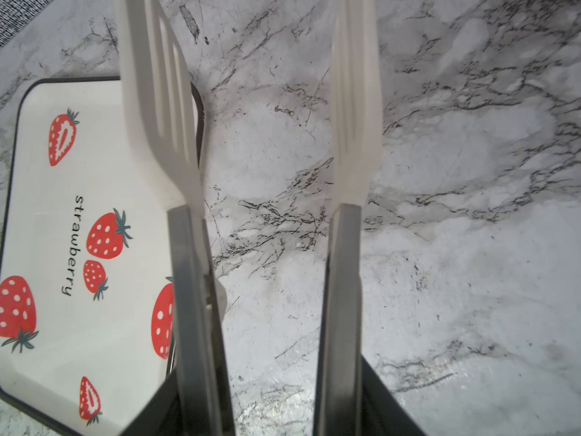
Prompt: What's the depth of the tray at x=39, y=219 in this frame?
Response: About 0.277 meters

Prompt: Tell me: the spot at x=41, y=192 or the spot at x=422, y=136, which is nearer the camera?
Response: The spot at x=422, y=136

Prompt: The spot at x=60, y=193 is how far from the camera?
Response: About 0.271 meters

Prompt: Do you think the spot at x=11, y=240 or the spot at x=547, y=402 is closer to the camera?
Response: The spot at x=547, y=402

